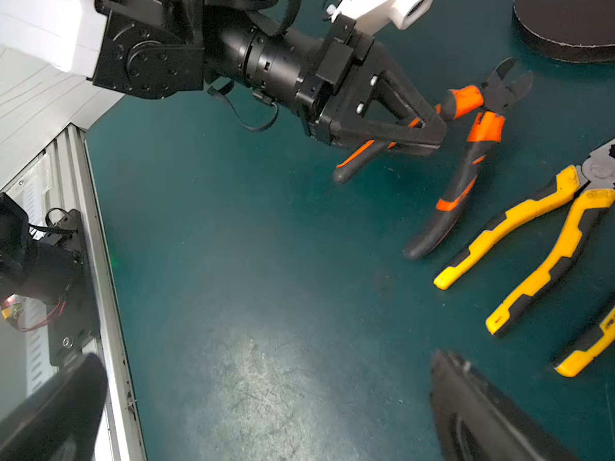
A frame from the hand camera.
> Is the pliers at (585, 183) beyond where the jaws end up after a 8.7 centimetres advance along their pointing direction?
Yes
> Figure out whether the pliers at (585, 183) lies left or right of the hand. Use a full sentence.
To bring the tool in line with the pliers at (585, 183), nudge it right.
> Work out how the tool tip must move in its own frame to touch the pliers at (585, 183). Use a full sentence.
The TCP reaches the pliers at (585, 183) after a tool-frame translation of 23.0 centimetres right, 2.2 centimetres down and 15.8 centimetres forward.
